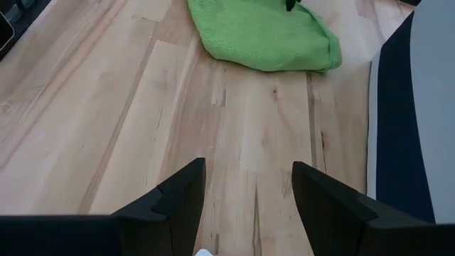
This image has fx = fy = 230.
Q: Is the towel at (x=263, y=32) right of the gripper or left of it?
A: Right
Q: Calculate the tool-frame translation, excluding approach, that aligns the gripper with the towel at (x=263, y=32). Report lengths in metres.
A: 0.041 m right, 0.070 m up
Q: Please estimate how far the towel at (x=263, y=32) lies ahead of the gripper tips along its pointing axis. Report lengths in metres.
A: 0.274 m
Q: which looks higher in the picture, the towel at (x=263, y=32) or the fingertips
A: The towel at (x=263, y=32)
